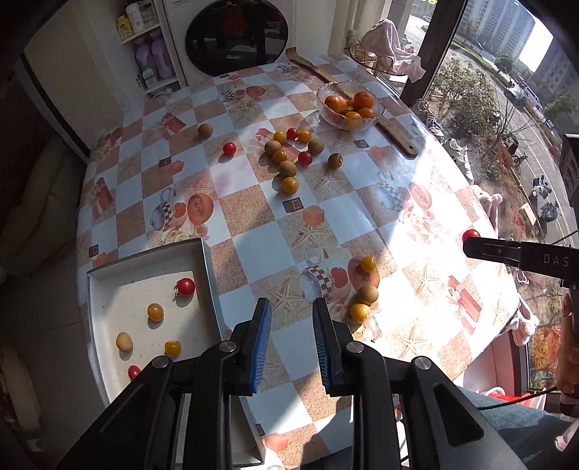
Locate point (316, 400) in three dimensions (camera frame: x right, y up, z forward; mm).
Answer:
(31, -188, 225)

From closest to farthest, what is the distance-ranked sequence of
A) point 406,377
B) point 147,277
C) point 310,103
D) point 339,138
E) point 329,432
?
point 406,377, point 329,432, point 147,277, point 339,138, point 310,103

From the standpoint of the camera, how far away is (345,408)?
220 mm

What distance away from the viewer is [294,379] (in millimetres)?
235

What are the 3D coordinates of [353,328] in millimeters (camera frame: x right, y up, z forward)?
(76, -101, 255)

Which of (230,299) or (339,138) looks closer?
(230,299)

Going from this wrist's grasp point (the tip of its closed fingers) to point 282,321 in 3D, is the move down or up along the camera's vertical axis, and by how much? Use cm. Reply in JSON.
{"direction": "down", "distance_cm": 5.5}

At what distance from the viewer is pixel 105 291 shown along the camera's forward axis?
254 millimetres

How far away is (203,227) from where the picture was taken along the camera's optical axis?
294 millimetres

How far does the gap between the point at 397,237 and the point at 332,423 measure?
0.268 metres

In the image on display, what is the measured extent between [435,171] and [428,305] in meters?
0.244

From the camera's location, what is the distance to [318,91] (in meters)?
0.328

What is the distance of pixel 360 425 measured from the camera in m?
0.044

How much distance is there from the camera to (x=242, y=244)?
28.7 centimetres

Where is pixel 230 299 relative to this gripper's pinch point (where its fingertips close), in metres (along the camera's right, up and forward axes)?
(-0.075, -0.031, 0.134)

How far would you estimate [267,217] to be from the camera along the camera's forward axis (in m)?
0.300

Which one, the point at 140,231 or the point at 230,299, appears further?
the point at 140,231

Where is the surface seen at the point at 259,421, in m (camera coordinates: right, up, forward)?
(-0.040, -0.218, 0.214)

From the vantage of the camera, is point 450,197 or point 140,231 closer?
point 140,231

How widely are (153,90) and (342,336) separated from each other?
137.2 centimetres

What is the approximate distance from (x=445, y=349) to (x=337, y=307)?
181mm

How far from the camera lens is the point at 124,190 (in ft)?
1.032

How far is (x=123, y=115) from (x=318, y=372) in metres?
0.708

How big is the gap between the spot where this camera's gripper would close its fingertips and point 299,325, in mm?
139

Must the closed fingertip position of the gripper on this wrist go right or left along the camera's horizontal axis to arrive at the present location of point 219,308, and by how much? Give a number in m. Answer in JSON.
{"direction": "left", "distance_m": 0.085}

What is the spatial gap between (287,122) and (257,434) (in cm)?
48.1

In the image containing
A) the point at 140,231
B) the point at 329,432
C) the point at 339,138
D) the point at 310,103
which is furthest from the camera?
the point at 310,103
